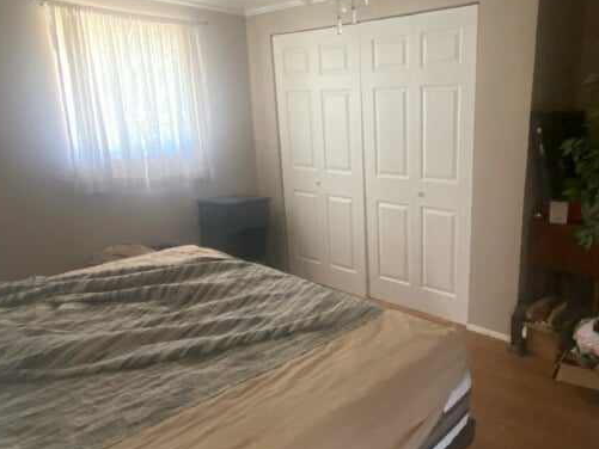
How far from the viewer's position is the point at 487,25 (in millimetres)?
2591

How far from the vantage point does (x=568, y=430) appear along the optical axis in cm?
196

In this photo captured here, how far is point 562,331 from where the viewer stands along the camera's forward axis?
2433mm

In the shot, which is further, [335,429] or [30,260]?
[30,260]

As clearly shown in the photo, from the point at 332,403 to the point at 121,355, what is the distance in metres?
0.75

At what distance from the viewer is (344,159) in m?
3.61

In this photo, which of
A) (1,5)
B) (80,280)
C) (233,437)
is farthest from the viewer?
(1,5)

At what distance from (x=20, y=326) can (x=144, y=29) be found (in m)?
2.34

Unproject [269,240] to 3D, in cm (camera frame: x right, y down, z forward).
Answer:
(-21, 15, 433)

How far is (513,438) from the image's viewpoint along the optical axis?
6.43 feet

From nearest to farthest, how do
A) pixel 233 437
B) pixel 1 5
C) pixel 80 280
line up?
pixel 233 437 < pixel 80 280 < pixel 1 5

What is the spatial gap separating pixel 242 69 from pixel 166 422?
3.31 metres

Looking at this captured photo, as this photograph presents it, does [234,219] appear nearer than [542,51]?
No

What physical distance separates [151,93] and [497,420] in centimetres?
303

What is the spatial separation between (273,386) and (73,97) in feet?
8.53

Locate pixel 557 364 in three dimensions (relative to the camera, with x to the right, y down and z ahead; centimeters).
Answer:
(144, 78, 244)

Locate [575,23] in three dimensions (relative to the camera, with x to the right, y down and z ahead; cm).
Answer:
(168, -122, 269)

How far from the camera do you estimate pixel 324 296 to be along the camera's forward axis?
1977 millimetres

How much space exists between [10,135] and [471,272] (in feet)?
9.43

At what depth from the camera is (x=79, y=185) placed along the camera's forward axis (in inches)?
135

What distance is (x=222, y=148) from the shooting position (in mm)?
4088

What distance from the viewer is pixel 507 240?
271 centimetres
